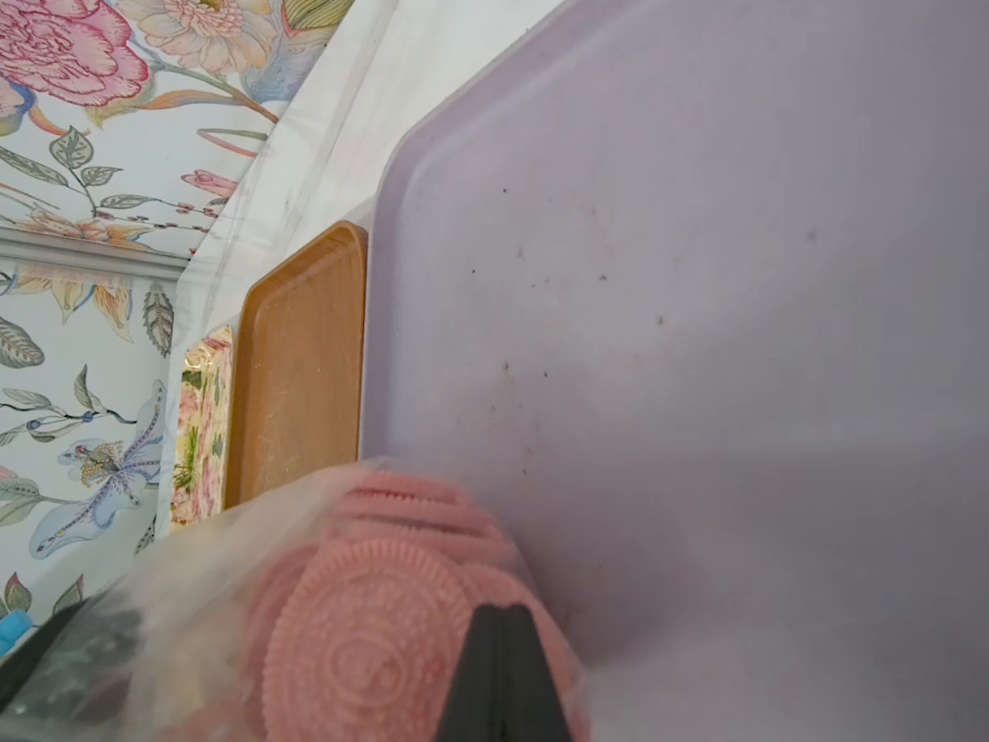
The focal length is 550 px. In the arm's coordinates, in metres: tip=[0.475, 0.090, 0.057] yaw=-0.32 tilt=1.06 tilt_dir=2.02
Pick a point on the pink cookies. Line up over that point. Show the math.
Pink cookies: pixel (364, 670)
Going straight down, the gripper lands at: (644, 611)
Gap right in the image: about -0.013 m
Gap up in the image: about -0.003 m
Image right, in the arm's axes = (cos(yaw), sin(yaw)) = (cos(-0.32), sin(-0.32)) = (0.949, -0.315)
Image up, in the arm's axes = (-sin(yaw), cos(yaw)) = (0.315, 0.949)
Move = gap right * image right + gap up * image up = -0.013 * (0.949, -0.315) + (-0.003) * (0.315, 0.949) = (-0.013, 0.001) m
Target = tip + move = (0.475, 0.090) + (-0.013, 0.001) = (0.462, 0.091) m
Distance to move = sqrt((-0.013)^2 + 0.001^2) = 0.013 m
Lined up to begin with (within 0.02 m)? 0.013 < 0.02, so yes
